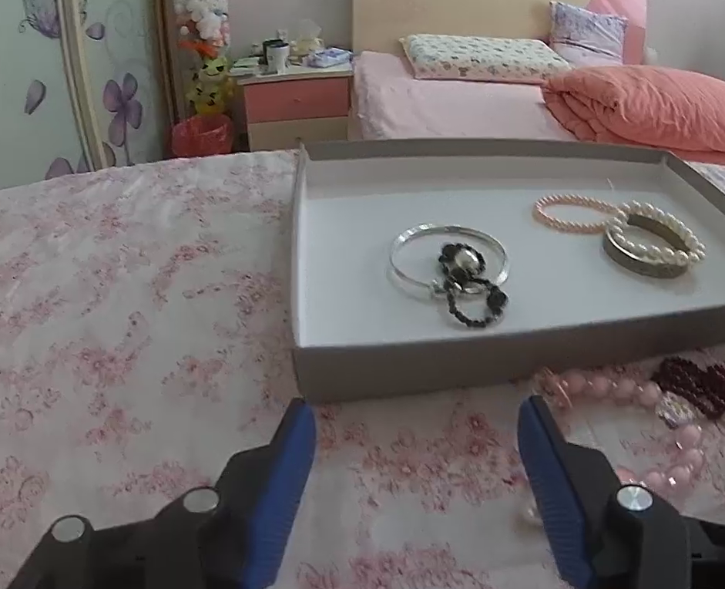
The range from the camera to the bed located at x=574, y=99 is 1302 mm.
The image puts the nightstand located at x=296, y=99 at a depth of 1811 mm.
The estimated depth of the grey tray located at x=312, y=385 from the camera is 191 mm.
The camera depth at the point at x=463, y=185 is 348 mm.
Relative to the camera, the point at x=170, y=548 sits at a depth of 64 mm.
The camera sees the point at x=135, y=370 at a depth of 217 mm.
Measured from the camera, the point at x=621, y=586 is 56 mm away.
